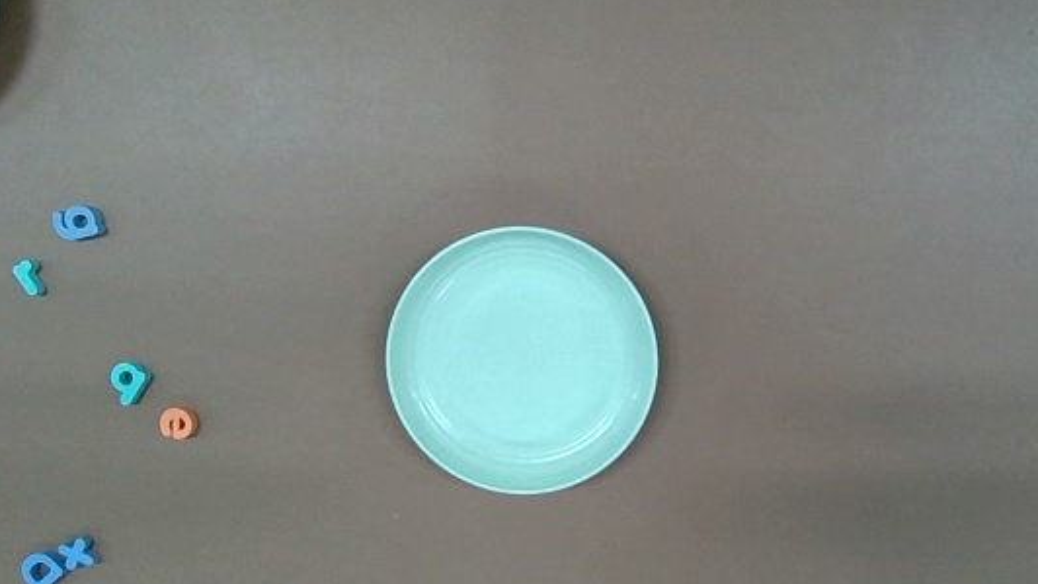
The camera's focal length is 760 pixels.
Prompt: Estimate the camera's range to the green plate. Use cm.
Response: 57.2 centimeters.

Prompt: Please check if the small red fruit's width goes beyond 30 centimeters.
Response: I don't see any small red fruit in this image.

